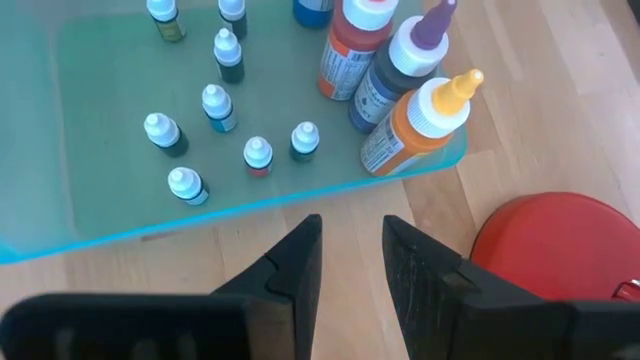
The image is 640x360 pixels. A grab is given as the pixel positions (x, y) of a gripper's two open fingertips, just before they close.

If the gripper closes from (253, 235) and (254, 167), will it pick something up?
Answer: No

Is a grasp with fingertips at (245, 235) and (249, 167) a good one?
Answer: No

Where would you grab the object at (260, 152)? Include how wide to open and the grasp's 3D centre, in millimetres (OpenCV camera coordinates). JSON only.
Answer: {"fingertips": [[230, 165], [287, 159]], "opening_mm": 38, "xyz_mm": [-40, -12, 221]}

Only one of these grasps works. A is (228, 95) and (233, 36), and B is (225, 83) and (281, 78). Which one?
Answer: A

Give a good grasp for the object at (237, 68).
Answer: [[202, 69], [259, 61]]

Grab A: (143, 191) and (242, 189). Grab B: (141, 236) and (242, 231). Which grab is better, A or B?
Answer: A

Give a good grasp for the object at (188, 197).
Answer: [[173, 215], [214, 167]]

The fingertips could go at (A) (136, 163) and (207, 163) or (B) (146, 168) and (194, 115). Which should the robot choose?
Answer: B

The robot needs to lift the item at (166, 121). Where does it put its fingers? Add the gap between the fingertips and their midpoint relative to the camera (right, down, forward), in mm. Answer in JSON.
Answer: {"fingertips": [[147, 161], [196, 123]], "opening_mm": 40, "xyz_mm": [-97, -25, 215]}

